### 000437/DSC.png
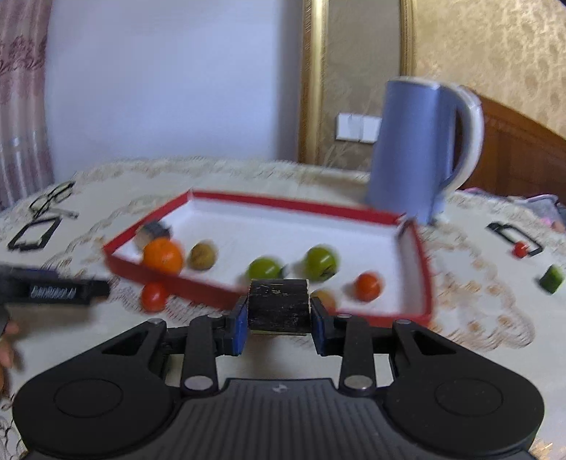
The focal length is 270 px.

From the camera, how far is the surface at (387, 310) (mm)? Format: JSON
{"answer_mm": 227}
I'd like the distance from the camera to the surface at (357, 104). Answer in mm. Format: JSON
{"answer_mm": 856}
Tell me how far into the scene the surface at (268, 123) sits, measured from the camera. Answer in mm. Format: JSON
{"answer_mm": 969}
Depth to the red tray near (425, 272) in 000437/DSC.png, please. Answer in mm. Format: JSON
{"answer_mm": 232}
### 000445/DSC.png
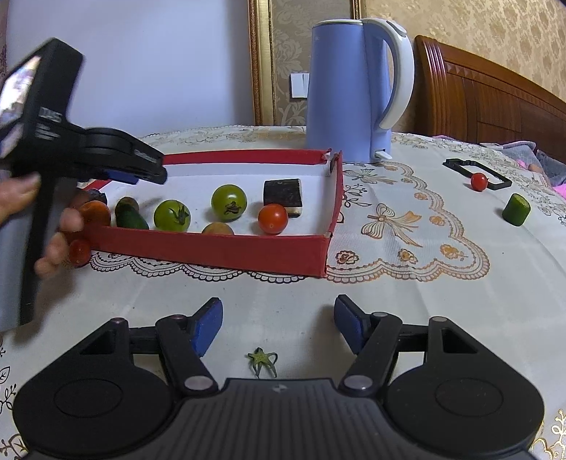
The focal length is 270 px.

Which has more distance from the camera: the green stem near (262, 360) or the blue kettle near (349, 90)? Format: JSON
{"answer": "blue kettle"}
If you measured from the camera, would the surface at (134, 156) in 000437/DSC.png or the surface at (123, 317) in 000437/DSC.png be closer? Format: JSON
{"answer": "surface at (123, 317) in 000437/DSC.png"}
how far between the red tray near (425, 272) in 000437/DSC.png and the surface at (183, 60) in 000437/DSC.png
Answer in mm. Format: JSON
{"answer_mm": 1065}
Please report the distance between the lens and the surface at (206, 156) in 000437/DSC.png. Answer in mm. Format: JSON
{"answer_mm": 1014}
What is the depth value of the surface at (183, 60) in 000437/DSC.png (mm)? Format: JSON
{"answer_mm": 853}
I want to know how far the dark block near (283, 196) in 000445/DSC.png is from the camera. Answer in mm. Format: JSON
{"answer_mm": 244}
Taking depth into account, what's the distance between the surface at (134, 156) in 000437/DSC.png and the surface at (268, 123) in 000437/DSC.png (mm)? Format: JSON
{"answer_mm": 580}
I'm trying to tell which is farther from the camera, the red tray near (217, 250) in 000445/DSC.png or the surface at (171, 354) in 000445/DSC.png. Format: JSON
{"answer": "red tray near (217, 250) in 000445/DSC.png"}
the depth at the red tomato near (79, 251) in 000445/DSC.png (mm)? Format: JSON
{"answer_mm": 202}
